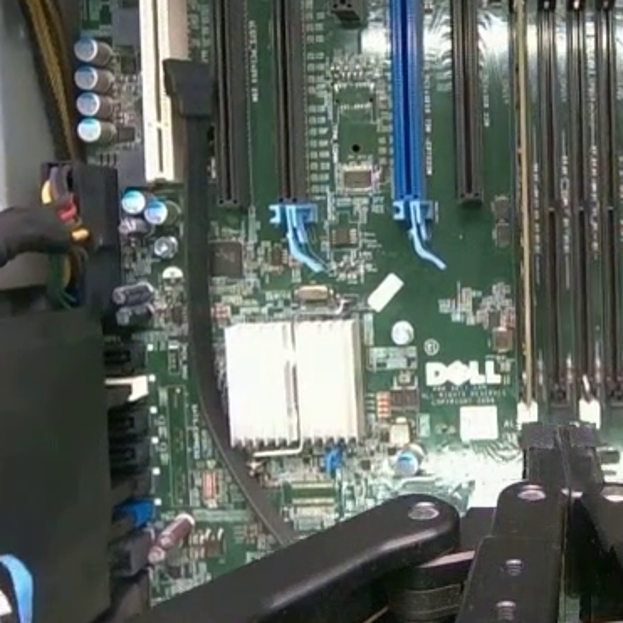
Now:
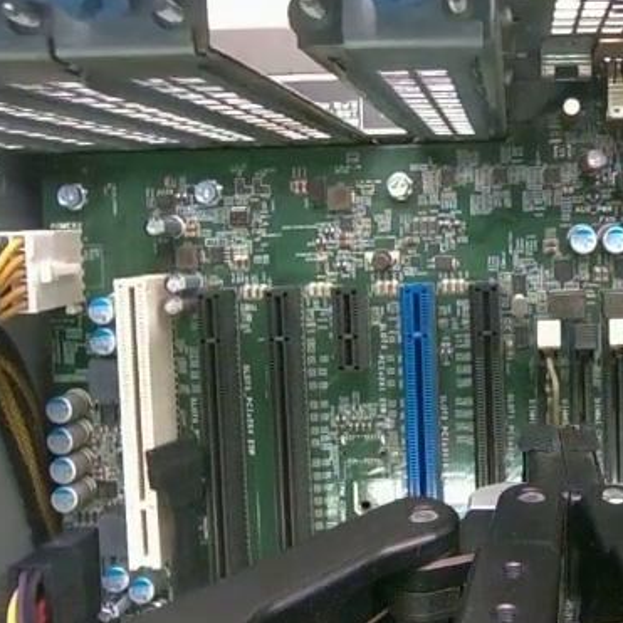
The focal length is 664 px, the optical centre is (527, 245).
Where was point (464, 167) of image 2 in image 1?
out of view
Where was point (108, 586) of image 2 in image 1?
[126, 208]
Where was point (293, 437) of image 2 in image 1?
[292, 78]
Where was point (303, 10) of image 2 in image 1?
out of view
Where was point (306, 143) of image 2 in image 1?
out of view
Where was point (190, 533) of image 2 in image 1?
[200, 159]
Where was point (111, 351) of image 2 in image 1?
out of view
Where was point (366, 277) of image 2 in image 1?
out of view
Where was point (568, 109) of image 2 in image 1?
out of view
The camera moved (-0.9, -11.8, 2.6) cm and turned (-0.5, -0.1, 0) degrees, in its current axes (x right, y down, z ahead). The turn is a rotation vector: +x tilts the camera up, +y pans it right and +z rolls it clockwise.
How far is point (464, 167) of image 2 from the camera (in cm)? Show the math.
In image 1: out of view, so can't triangulate
Estimated depth: about 20.3 cm
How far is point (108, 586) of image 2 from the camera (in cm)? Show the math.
In image 1: (126, 208)
Lens distortion: too large to triangulate
Estimated depth: about 19.8 cm
